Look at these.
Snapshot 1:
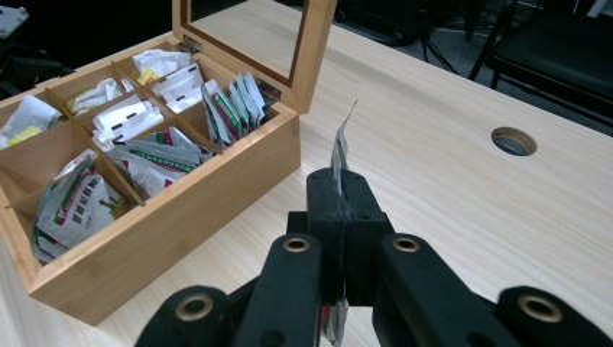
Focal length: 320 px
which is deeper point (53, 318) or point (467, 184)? Point (467, 184)
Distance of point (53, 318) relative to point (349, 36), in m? About 0.530 m
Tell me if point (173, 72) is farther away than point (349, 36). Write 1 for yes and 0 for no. 0
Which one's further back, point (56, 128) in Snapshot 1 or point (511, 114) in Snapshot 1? Point (511, 114) in Snapshot 1
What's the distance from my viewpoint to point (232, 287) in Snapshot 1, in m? About 0.262 m
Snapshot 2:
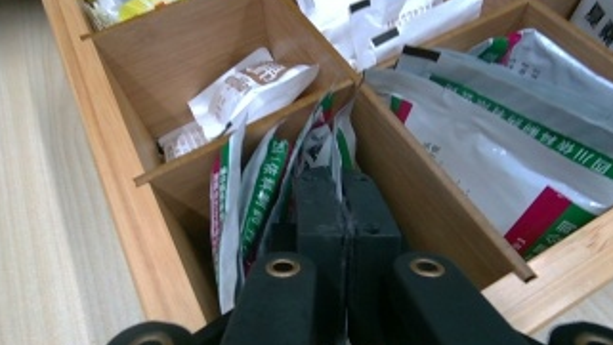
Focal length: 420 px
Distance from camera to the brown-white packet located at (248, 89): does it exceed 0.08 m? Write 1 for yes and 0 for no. 1
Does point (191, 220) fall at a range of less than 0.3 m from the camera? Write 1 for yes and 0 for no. 1
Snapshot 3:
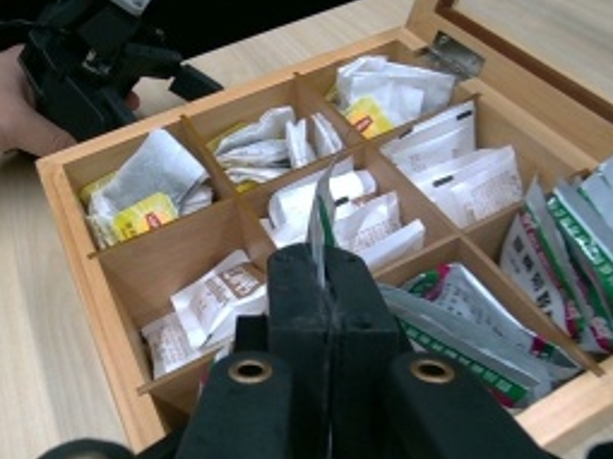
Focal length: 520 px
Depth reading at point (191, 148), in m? About 0.282 m
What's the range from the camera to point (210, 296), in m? About 0.235 m
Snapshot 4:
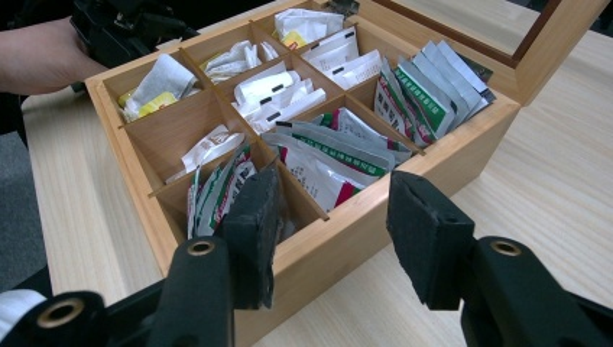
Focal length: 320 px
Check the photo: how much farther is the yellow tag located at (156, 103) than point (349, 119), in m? About 0.039 m
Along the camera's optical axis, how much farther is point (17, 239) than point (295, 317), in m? About 0.766 m
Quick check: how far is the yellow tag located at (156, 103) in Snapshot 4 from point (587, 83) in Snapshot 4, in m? About 0.414 m
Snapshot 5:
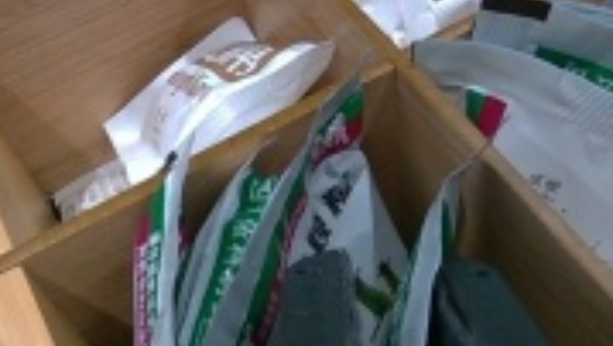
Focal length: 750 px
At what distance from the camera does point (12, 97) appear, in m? About 0.175 m
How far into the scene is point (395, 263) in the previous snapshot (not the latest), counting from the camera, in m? About 0.218 m
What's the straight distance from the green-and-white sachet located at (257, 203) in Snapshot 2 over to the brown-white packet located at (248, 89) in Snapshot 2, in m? About 0.069 m
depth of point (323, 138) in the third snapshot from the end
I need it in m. About 0.278 m
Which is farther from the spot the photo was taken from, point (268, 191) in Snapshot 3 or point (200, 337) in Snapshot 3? Point (268, 191) in Snapshot 3
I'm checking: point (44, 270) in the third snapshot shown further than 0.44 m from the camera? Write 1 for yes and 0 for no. 0
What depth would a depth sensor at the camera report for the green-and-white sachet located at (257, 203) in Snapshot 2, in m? About 0.095 m
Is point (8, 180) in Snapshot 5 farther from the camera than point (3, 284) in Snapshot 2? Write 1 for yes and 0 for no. 0
